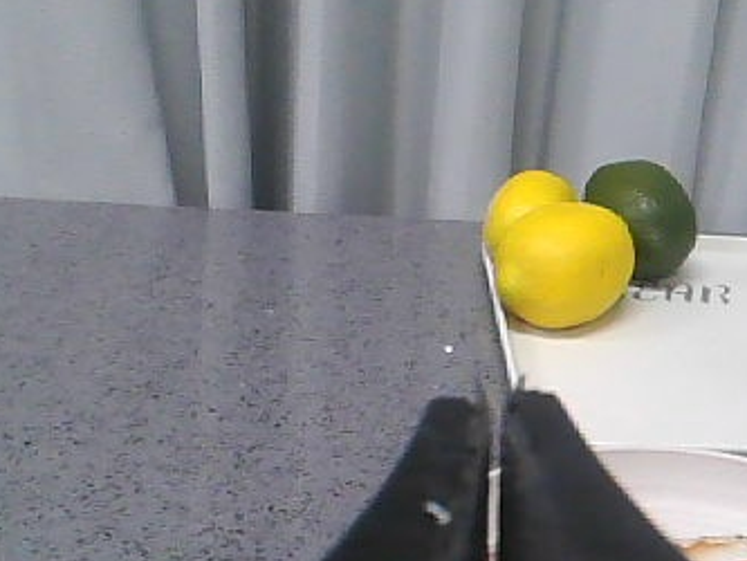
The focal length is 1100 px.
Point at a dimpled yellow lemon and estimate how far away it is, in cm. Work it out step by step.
Position in the image: (566, 254)
Edge pixels: (496, 264), (633, 264)
Span in the image = 633 - 496 = 137 px
Physical span: about 7.2 cm
Distance = focal length * physical span / span in the image = 1100 * 7.2 / 137 = 57.8 cm
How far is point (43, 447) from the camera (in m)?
0.440
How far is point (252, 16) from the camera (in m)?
0.723
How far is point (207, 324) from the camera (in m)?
0.560
